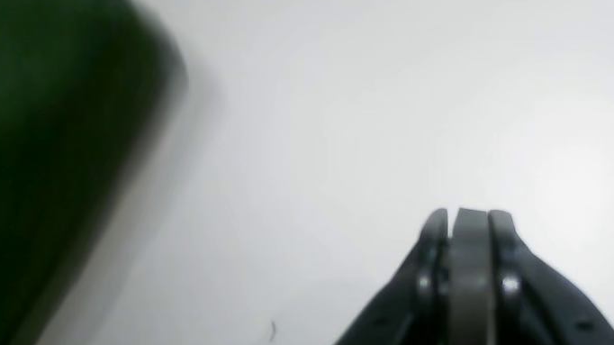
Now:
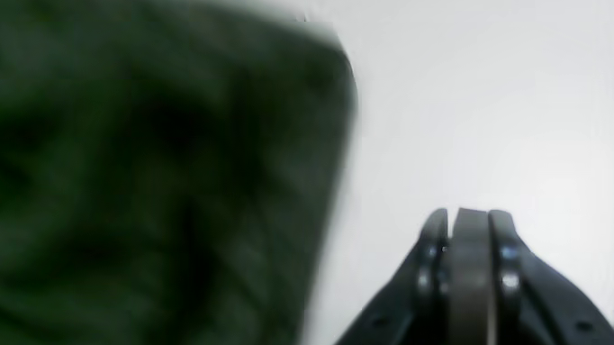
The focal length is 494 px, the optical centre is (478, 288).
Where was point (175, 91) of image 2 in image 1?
moved
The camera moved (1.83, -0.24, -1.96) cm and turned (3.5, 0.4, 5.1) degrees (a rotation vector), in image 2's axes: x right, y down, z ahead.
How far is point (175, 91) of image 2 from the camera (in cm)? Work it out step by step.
Same point in image 1: it moved, so can't triangulate
Depth ≈ 19.2 cm
